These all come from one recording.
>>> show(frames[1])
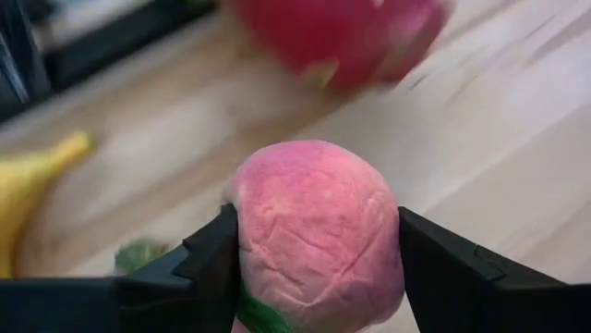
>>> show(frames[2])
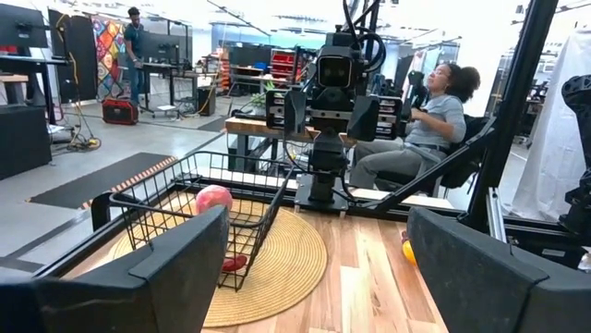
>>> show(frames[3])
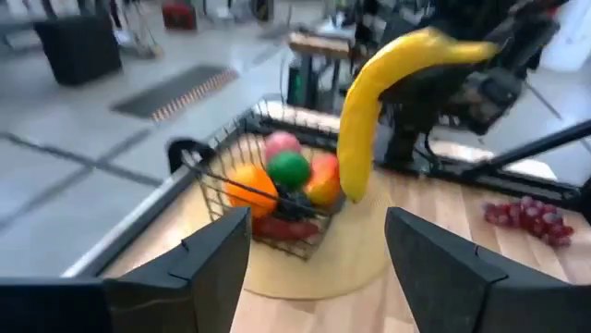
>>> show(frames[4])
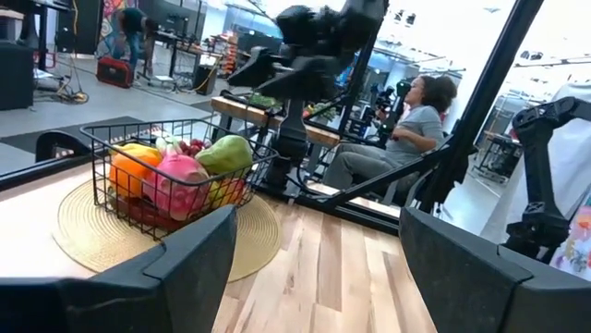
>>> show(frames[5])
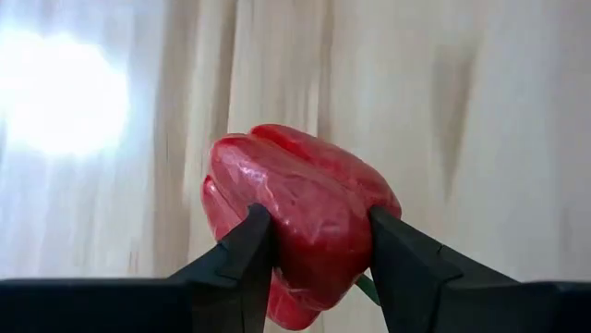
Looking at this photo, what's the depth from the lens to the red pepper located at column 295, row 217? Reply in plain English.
Close to 9.1 centimetres.

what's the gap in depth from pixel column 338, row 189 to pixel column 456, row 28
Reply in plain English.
by 13.2 centimetres

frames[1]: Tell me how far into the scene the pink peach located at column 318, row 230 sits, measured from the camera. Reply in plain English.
It's roughly 8.5 centimetres from the lens.

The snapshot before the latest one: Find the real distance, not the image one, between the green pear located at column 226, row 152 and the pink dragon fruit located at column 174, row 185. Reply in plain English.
It comes to 11.8 centimetres.

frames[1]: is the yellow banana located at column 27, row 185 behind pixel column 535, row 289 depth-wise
Yep

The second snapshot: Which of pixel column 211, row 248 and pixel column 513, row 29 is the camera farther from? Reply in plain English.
Pixel column 513, row 29 is further away.

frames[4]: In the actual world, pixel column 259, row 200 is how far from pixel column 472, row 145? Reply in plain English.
The distance is about 47.1 centimetres.

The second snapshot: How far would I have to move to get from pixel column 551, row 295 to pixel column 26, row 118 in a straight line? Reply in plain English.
They're about 370.7 centimetres apart.

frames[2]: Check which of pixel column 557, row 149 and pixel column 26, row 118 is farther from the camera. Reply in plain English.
Pixel column 26, row 118 lies farther out.

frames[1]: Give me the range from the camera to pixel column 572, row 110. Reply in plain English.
Roughly 21.5 centimetres.

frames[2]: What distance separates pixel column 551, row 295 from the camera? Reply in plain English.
Somewhere near 5.4 centimetres.

